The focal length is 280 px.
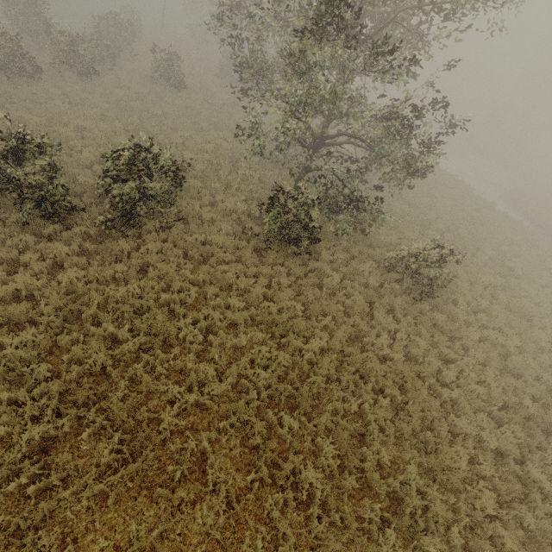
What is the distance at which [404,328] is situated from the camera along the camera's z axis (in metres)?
9.80

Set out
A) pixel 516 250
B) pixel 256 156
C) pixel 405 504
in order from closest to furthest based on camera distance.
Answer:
pixel 405 504 < pixel 256 156 < pixel 516 250

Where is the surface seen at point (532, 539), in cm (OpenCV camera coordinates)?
(594, 610, 639)

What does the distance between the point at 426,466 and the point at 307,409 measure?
329cm

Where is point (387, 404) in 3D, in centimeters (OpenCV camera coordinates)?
(308, 356, 761)

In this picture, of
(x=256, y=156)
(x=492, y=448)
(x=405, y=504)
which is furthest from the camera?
(x=256, y=156)

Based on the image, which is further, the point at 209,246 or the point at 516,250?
the point at 516,250

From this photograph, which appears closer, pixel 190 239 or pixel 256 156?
pixel 190 239

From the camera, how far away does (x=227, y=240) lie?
10273 millimetres

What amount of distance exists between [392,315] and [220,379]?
6787 mm

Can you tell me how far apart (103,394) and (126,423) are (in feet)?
2.51

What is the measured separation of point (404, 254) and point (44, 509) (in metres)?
12.3

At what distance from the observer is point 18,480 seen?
15.2ft

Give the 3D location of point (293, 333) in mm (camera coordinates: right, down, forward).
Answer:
(561, 1818, 8750)

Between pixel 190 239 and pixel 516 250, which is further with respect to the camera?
pixel 516 250

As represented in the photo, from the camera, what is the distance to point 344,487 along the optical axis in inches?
236

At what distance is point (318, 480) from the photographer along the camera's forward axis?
5961 millimetres

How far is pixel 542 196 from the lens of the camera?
107 ft

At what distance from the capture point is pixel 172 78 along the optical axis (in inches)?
833

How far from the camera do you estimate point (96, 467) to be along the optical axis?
5.21 meters

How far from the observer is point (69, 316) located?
268 inches
